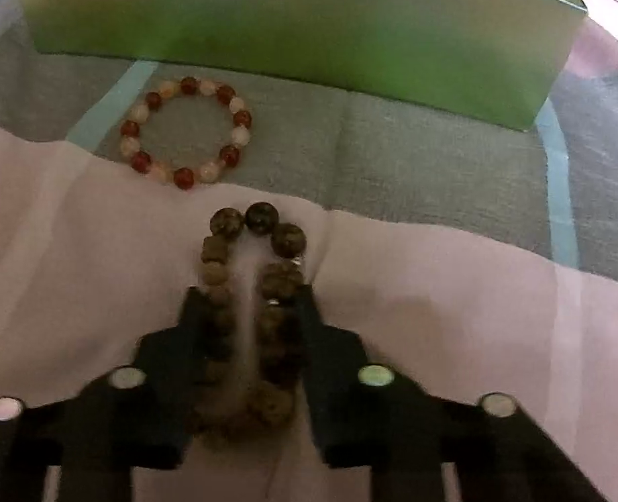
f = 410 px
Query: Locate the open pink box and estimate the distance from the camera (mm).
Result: no open pink box in this image
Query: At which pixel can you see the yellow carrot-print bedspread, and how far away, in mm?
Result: yellow carrot-print bedspread not visible
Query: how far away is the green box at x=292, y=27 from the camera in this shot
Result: approximately 151 mm
